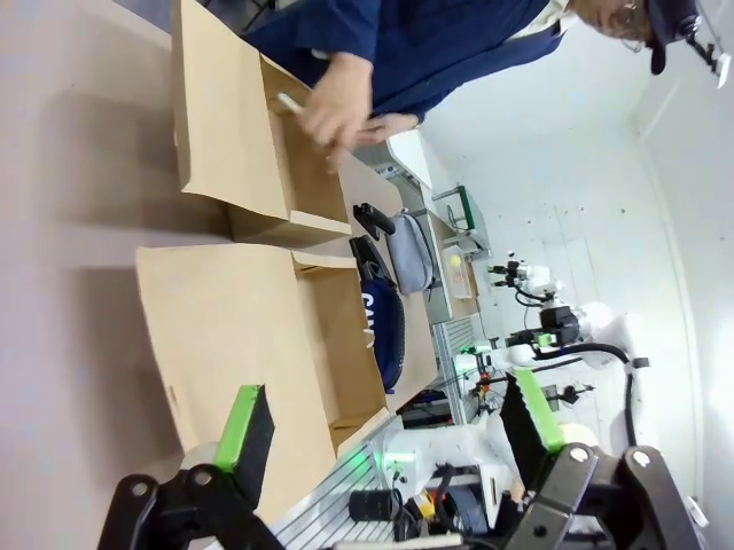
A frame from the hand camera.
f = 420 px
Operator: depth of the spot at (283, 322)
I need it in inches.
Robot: About 16.5in.
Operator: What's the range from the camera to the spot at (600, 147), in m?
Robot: Approximately 3.164m.
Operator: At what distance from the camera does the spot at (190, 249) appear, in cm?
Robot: It's about 32.5cm away.
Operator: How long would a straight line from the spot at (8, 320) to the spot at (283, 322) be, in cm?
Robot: About 26.5cm apart.
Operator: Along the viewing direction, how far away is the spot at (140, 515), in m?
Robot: The depth is 0.074m.
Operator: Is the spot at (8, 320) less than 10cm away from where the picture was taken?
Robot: no
